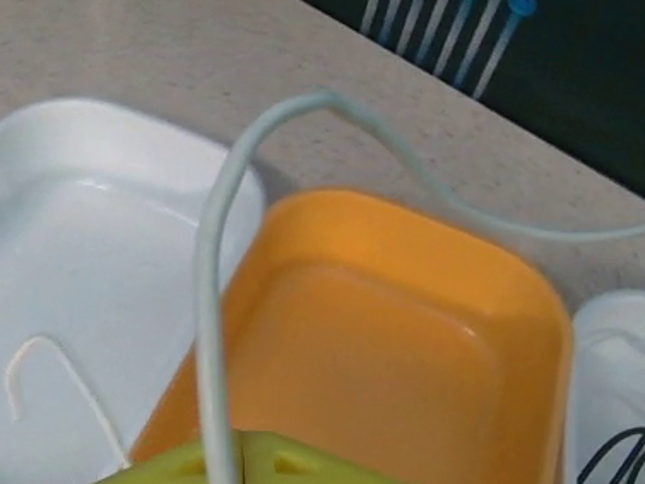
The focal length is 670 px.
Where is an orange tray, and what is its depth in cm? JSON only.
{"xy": [397, 344], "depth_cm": 37.8}
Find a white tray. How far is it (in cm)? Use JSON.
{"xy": [55, 230], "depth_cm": 40.9}
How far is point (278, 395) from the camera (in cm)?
35.4
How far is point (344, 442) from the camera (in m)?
0.342
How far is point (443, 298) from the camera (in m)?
0.384
